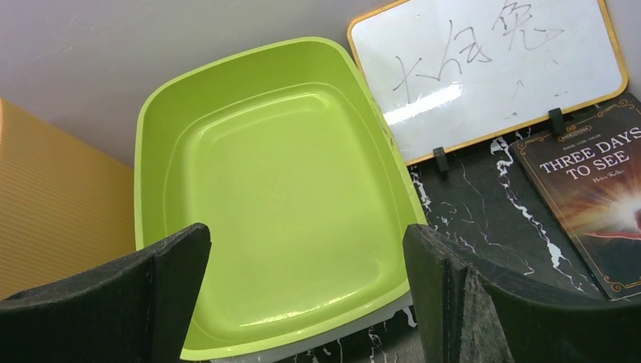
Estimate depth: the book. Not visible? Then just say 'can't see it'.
38.6 cm
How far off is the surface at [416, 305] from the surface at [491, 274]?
4.7 cm
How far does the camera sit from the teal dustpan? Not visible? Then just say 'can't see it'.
can't see it
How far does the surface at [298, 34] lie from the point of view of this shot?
49.1 cm
